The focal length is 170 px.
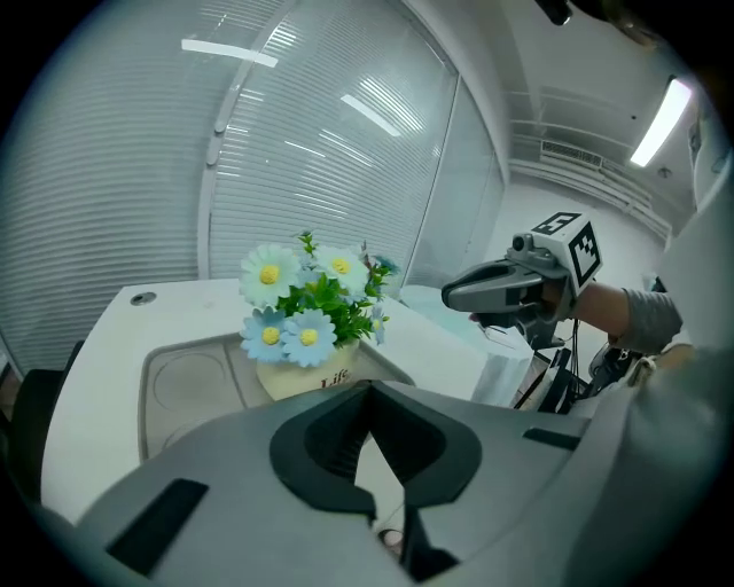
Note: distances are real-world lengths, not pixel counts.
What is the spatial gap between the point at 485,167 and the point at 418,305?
1.86 metres

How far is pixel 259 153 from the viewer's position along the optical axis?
40.4 centimetres

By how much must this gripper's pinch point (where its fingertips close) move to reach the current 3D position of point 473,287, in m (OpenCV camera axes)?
(0.101, -0.061, 0.053)

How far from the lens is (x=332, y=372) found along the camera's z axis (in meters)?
0.17

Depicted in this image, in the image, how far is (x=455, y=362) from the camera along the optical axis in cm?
35.7

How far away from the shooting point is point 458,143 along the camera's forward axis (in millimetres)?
957

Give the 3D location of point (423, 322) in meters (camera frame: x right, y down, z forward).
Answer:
(0.173, 0.086, 0.516)

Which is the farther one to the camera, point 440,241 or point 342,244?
point 440,241

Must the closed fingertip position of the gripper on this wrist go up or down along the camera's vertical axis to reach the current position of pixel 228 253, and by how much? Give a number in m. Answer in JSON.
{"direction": "up", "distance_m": 0.193}

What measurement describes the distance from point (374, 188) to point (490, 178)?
1896mm

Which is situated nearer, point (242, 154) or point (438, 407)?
point (438, 407)

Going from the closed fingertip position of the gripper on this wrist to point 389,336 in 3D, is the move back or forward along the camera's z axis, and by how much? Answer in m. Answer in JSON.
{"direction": "forward", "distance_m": 0.288}

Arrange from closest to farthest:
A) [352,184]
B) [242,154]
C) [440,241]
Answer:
[242,154] → [352,184] → [440,241]

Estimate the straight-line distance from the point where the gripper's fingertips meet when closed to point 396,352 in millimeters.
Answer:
250

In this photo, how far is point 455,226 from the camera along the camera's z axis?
56.04 inches

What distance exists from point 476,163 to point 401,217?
1183 millimetres

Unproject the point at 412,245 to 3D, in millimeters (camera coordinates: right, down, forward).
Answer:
(300, -328, 1116)

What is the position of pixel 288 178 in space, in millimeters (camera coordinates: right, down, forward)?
(-274, -405, 504)

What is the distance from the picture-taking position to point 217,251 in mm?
457

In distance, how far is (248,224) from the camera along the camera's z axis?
49.2 centimetres

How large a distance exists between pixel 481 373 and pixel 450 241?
1.40m

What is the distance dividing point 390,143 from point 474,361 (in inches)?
37.32

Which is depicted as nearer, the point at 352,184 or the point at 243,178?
the point at 243,178

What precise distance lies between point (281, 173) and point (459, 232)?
5.221 ft

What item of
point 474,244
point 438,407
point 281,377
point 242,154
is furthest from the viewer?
point 474,244

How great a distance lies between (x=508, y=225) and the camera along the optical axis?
7.462 feet

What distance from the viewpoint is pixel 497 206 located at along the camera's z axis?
2.15 metres
